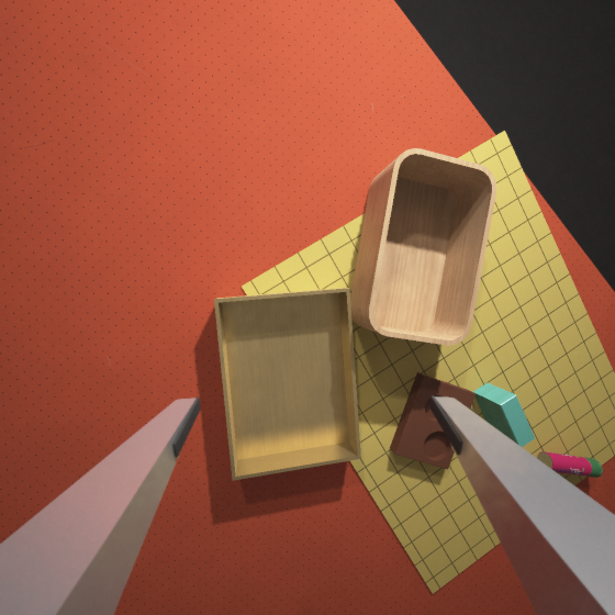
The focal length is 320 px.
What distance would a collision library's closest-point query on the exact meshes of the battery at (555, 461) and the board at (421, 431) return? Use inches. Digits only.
4.7
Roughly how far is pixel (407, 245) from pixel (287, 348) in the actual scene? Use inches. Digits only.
6.5
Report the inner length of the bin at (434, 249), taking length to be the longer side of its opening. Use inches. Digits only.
6.1
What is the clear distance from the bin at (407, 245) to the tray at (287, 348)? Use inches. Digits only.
0.3
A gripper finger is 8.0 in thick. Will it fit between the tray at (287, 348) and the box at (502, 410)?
No
